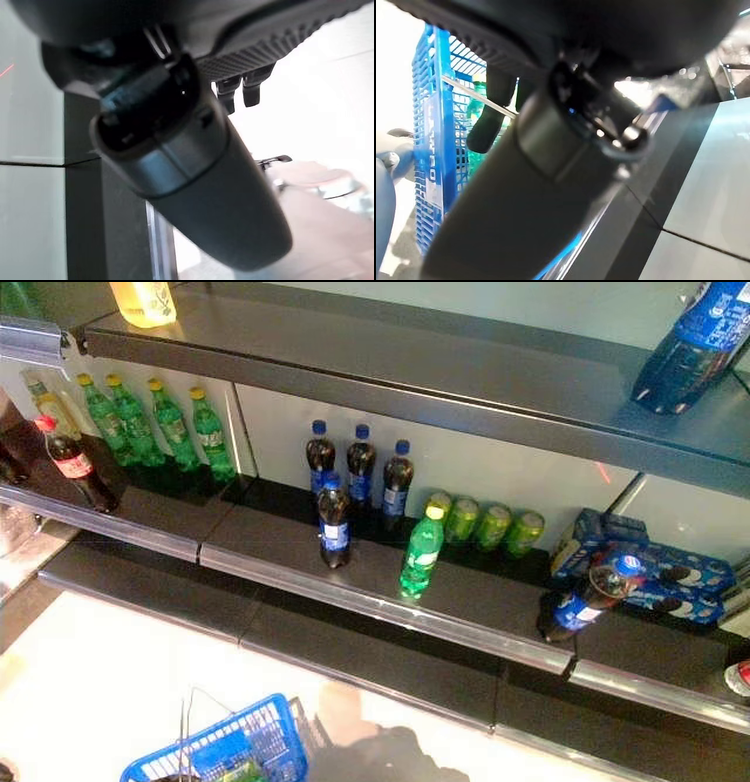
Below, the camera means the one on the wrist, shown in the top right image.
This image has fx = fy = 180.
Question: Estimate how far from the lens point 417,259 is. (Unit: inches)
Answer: Its depth is about 16.2 inches.

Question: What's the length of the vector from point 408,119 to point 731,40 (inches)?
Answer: It's about 54.8 inches.

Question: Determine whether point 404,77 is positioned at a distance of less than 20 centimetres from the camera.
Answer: no

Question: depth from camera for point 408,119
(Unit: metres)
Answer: Its depth is about 0.434 metres.

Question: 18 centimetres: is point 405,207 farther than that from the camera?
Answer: yes

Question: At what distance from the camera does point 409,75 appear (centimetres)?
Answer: Roughly 43.6 centimetres from the viewpoint.

